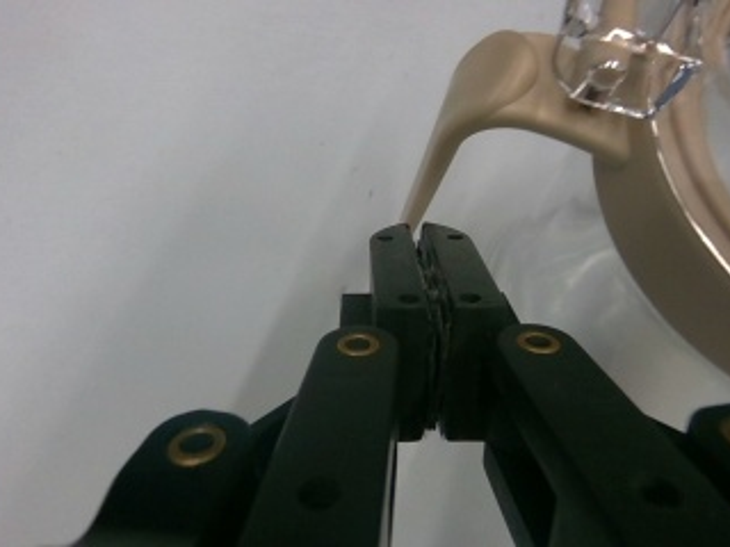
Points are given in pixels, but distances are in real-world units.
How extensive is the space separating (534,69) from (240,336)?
112 mm

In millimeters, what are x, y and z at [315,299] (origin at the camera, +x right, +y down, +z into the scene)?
(-15, 8, 156)

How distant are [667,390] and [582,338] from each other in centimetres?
3.0

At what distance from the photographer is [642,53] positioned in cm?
6.9

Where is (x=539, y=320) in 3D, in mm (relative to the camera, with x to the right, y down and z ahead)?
(56, 15, 157)

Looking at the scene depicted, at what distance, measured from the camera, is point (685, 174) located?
6.8cm

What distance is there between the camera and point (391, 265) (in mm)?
99

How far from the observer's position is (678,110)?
7.1 centimetres

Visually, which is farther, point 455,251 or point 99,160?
point 99,160

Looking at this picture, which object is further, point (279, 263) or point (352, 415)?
point (279, 263)

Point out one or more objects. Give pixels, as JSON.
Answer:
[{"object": "ring", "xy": [683, 260]}]

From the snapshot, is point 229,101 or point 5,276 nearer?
point 5,276

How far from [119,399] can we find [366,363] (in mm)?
102

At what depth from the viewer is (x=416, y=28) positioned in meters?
0.196

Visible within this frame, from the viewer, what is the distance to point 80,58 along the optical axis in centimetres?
18.5

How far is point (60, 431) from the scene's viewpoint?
140 mm

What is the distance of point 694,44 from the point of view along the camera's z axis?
2.86 inches

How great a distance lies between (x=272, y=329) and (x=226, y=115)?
3.19 inches
